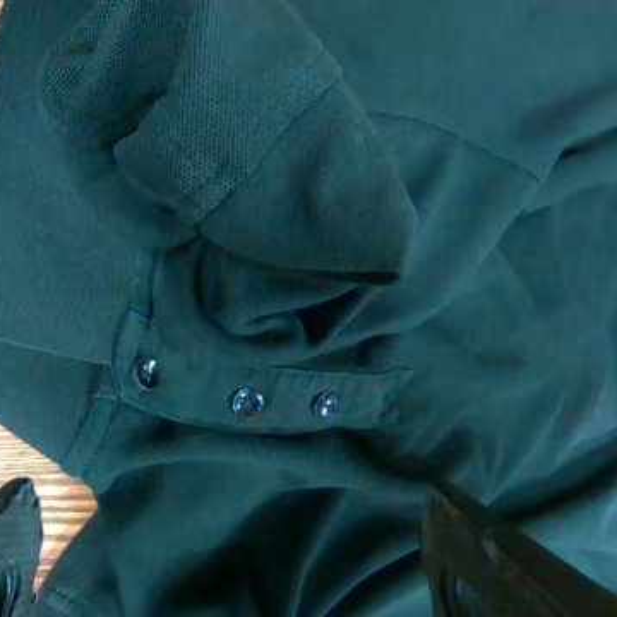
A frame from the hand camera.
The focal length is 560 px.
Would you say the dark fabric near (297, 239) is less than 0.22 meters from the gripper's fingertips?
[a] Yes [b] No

[a]

